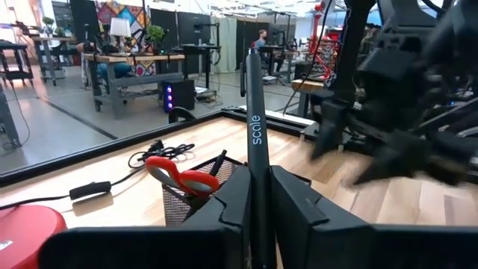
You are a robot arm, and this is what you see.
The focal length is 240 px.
what in-plane offset gets the end effector aligned with the pen at [252, 149] in the wrist cam view
Answer in a sentence.
The horizontal and vertical correction to target the pen at [252, 149] is 0.5 cm to the left and 1.3 cm up.

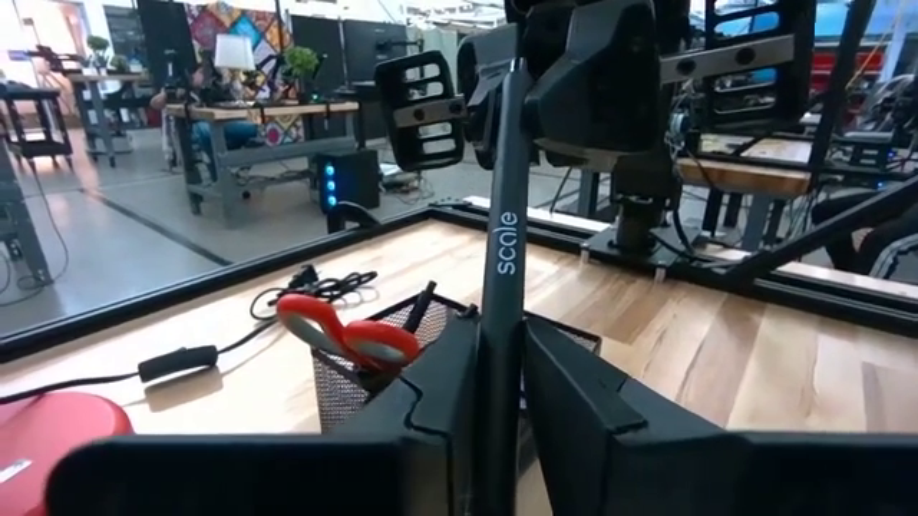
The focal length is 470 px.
what in-plane offset gets the end effector aligned with the pen at [499, 244] in the wrist cam view
Answer in a sentence.
The horizontal and vertical correction to target the pen at [499, 244] is 0.1 cm to the left and 2.1 cm up.

